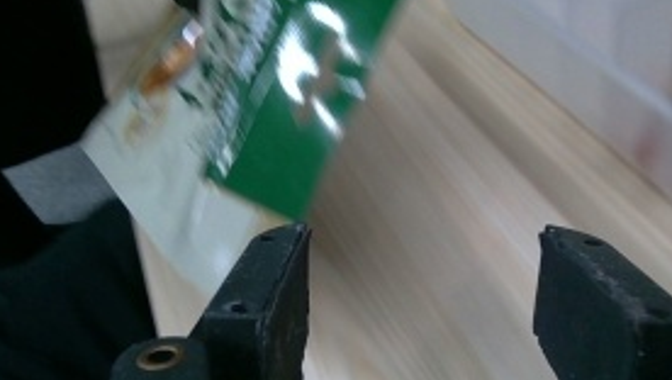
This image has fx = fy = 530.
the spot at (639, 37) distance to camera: 21.6cm
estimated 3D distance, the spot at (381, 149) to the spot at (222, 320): 17.5cm
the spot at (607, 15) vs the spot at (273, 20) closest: The spot at (273, 20)
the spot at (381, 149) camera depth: 23.6cm
